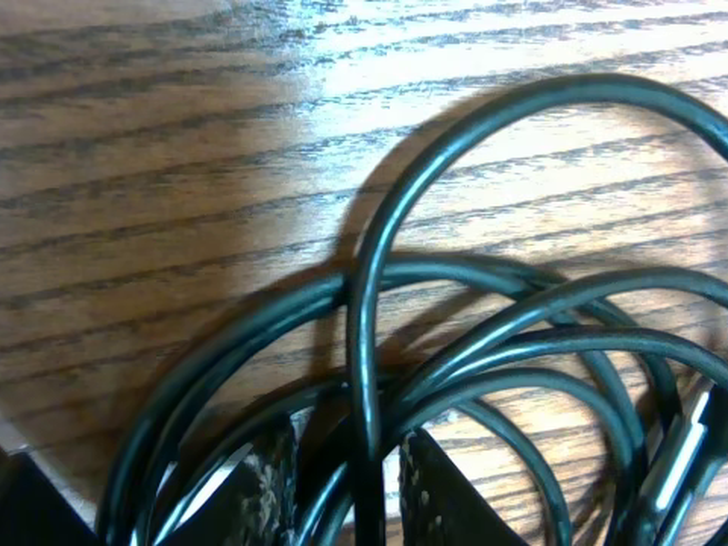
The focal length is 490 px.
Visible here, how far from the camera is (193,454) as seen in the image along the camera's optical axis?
9.0cm

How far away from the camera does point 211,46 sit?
0.071 meters

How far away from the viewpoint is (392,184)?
86mm

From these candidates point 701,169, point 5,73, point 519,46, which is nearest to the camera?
point 5,73

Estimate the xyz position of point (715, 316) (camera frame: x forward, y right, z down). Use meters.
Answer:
(0.120, 0.085, 0.010)

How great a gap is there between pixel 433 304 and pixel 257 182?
4.0 cm

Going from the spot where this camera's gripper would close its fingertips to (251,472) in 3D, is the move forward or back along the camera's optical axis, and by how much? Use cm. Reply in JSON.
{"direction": "back", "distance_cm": 2.5}

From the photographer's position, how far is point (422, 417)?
94 millimetres

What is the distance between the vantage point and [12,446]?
3.16 inches

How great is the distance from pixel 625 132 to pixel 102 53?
0.304 feet

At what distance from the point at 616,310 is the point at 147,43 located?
102 mm

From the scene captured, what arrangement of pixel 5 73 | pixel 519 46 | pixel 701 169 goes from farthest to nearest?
pixel 701 169, pixel 519 46, pixel 5 73

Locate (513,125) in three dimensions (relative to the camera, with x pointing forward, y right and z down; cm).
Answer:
(9.0, 2.7, -2.7)

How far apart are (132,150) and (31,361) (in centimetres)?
3.8

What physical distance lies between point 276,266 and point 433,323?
33 millimetres

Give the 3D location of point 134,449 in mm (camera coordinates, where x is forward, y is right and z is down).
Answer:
(84, -40, 31)

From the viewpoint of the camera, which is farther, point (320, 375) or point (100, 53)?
point (320, 375)

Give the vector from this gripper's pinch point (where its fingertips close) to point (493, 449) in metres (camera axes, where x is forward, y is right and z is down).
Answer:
(0.017, 0.033, 0.006)

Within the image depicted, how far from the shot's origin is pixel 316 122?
0.260 ft

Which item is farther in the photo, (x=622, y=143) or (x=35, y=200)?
(x=622, y=143)

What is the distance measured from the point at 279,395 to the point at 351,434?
15 millimetres

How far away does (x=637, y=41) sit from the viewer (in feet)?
0.301

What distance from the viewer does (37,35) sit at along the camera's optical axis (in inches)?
2.55

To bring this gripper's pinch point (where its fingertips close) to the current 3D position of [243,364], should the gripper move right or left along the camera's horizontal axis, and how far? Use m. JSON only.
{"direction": "left", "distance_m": 0.018}

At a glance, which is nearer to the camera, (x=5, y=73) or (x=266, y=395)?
(x=5, y=73)

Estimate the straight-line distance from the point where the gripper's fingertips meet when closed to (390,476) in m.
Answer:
0.018

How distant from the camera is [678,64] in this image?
9.6 centimetres
